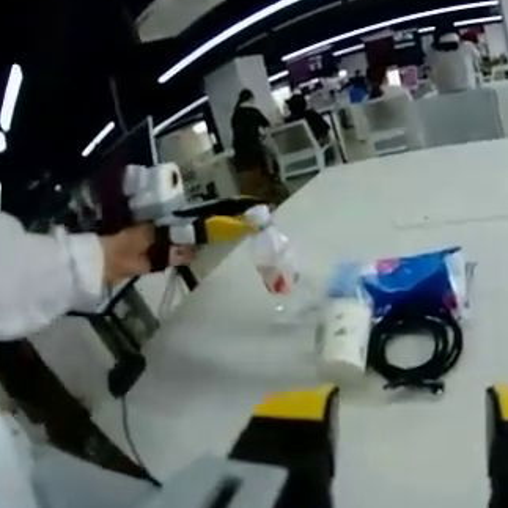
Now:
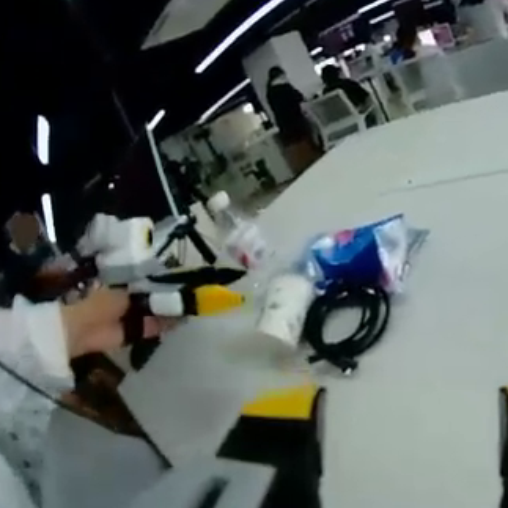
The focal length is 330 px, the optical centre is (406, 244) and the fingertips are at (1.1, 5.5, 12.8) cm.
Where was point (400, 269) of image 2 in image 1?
[465, 298]
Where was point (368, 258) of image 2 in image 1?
[434, 286]
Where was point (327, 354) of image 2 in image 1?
[405, 379]
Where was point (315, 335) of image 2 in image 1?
[380, 361]
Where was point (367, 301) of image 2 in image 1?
[434, 327]
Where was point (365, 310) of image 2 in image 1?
[437, 337]
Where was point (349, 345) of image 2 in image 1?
[429, 369]
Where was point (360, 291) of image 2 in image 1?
[422, 318]
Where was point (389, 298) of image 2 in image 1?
[458, 325]
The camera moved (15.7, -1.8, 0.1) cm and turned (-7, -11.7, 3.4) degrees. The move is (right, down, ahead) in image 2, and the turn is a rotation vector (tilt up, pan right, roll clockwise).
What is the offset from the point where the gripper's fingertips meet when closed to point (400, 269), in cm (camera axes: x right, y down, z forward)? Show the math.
Same point in image 1: (465, 298)
Lens distortion: small
Corrected for the turn = (465, 298) rotated by (7, 11.7, -3.4) degrees = (539, 253)
Disparity in x = 539 - 400 = 139 px
Pixels from centre = 539 - 406 = 133 px
Depth = (focal length × move right - pixels from centre × move ahead) / disparity = (330 × 15.7 - 133 × 0.1) / 139 = (5181 - 13.3) / 139 = 5167.7 / 139 = 37.2 cm
Right of the camera = (x - centre x) × depth / focal length = (400 - 406) × 37.2 / 330 = -0.7 cm
Down from the camera = (y - centre y) × depth / focal length = (269 - 244) × 37.2 / 330 = 2.8 cm
From the fingertips = (right, down, depth) - fingertips = (-0.7, 2.8, 37.2) - (1.1, 5.5, 12.8) = (-1.8, -2.7, 24.4) cm
If I closed now, would that point be between the fingertips? no
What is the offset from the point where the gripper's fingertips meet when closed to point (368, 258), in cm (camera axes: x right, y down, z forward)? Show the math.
Same point in image 1: (434, 286)
Lens distortion: small
Corrected for the turn = (434, 286) rotated by (7, 11.7, -3.4) degrees = (505, 242)
Disparity in x = 505 - 368 = 137 px
Pixels from centre = 505 - 406 = 99 px
Depth = (focal length × move right - pixels from centre × move ahead) / disparity = (330 × 15.7 - 99 × 0.1) / 137 = (5181 - 9.9) / 137 = 5171.1 / 137 = 37.7 cm
Right of the camera = (x - centre x) × depth / focal length = (368 - 406) × 37.7 / 330 = -4.3 cm
Down from the camera = (y - centre y) × depth / focal length = (258 - 244) × 37.7 / 330 = 1.6 cm
From the fingertips = (right, down, depth) - fingertips = (-4.3, 1.6, 37.7) - (1.1, 5.5, 12.8) = (-5.4, -3.9, 24.9) cm
If I closed now, would that point be between the fingertips? no
